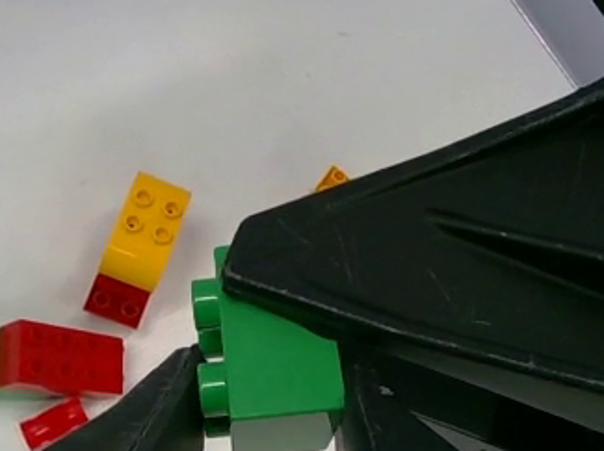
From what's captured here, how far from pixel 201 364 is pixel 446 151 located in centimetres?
5.7

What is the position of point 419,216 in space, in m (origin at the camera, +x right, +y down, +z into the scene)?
(0.020, -0.001, 0.123)

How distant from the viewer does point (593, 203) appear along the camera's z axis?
128mm

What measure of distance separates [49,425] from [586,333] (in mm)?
315

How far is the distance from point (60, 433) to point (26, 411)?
0.078 ft

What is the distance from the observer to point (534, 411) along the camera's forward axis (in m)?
0.158

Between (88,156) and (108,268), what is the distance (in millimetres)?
98

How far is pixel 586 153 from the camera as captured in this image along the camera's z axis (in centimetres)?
13.1

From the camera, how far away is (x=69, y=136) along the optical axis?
445 mm

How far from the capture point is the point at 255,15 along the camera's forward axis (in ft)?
1.760

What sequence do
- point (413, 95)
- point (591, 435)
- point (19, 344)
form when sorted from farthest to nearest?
point (413, 95), point (19, 344), point (591, 435)

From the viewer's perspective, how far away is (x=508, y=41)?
62.6cm

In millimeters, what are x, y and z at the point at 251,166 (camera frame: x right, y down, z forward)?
(-33, -38, 484)

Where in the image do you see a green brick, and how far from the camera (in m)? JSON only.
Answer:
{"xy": [274, 368], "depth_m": 0.121}

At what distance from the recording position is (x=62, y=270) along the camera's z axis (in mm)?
410

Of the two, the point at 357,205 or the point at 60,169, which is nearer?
the point at 357,205

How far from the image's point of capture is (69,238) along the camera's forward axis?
16.49 inches

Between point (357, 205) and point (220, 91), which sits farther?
point (220, 91)
